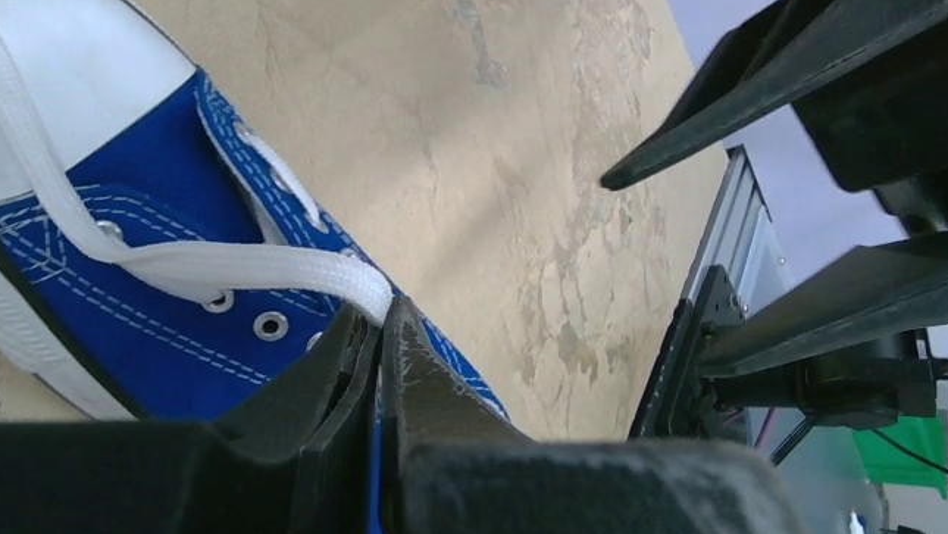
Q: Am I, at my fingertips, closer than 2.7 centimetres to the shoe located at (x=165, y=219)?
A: No.
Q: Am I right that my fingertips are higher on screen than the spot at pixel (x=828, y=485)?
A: Yes.
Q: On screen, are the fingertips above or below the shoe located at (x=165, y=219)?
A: Below.
